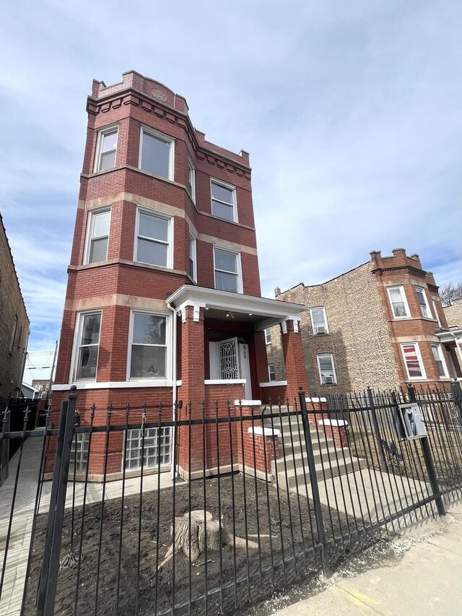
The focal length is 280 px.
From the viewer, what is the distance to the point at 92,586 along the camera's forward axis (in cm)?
283

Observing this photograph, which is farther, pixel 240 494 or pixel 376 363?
pixel 376 363

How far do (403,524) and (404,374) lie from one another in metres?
13.3

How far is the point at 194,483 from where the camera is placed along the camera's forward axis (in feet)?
19.5

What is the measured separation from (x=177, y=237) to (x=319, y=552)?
8.40 metres

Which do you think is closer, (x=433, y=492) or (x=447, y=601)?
(x=447, y=601)

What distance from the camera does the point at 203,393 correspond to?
22.5 feet

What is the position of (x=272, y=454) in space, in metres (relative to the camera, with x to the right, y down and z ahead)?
(0.87, 3.08, 5.88)

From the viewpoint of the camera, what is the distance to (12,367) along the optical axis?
15.0m

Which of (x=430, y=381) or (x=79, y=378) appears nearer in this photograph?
(x=79, y=378)

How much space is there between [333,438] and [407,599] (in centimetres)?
428

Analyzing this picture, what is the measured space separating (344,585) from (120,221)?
9071 millimetres

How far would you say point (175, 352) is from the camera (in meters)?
7.95

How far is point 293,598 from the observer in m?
2.69

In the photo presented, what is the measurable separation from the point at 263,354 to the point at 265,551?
6873mm

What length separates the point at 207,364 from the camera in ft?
29.9

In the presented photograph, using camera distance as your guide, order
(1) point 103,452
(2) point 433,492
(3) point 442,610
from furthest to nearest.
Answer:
(1) point 103,452 → (2) point 433,492 → (3) point 442,610

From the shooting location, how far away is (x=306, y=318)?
20766mm

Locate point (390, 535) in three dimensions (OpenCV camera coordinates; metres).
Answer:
(2.12, 3.03, 3.73)

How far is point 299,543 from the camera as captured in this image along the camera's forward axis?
3.52 metres

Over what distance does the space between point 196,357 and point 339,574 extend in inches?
188

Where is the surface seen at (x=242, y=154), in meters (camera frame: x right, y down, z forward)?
(0.57, -7.36, 13.45)

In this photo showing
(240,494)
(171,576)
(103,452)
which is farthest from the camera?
(103,452)
